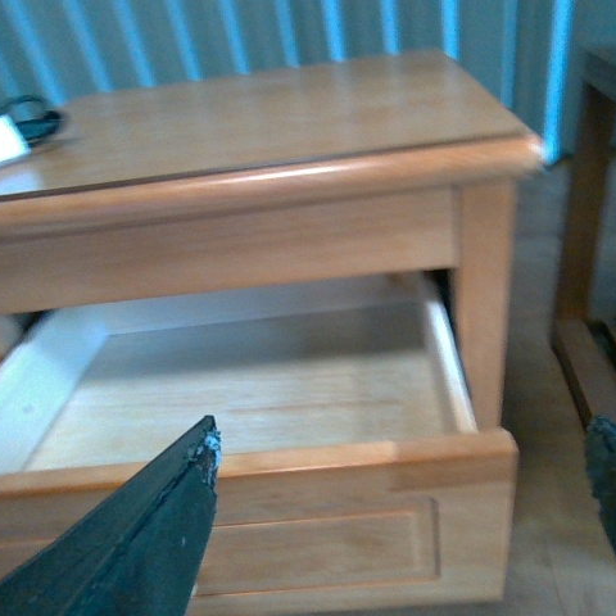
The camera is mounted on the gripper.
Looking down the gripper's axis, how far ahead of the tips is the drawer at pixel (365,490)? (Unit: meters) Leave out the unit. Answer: 0.097
